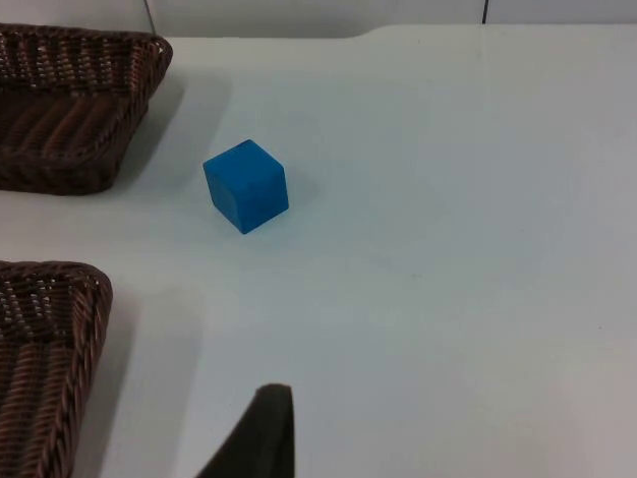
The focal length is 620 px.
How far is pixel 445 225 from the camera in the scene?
0.521 metres

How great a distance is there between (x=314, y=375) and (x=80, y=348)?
15.5 cm

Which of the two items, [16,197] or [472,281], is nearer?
[472,281]

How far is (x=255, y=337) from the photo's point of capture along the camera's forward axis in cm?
45.7

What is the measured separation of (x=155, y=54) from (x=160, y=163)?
0.104 meters

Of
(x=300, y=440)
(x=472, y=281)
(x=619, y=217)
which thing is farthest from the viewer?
(x=619, y=217)

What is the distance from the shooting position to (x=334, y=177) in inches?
22.40

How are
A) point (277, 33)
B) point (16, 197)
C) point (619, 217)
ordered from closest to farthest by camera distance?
point (619, 217), point (16, 197), point (277, 33)

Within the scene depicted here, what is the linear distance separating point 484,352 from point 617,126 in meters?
0.293

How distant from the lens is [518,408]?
407 millimetres

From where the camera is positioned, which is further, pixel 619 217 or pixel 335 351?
pixel 619 217

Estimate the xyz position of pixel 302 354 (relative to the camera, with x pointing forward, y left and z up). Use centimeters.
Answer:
(44.4, 1.1, -8.3)

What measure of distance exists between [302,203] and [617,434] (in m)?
0.299

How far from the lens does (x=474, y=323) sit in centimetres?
45.4

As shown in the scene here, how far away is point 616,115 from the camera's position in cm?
60.4

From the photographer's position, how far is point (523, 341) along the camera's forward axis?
0.441 meters

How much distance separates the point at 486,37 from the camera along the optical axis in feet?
2.322

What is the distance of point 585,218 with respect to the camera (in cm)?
51.7

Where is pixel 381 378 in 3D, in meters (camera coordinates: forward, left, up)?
(0.427, -0.043, -0.097)

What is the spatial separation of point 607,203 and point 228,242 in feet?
1.052

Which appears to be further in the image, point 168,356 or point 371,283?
point 371,283

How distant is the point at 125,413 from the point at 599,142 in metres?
0.469

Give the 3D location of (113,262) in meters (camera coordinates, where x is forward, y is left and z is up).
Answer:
(0.515, 0.169, -0.020)
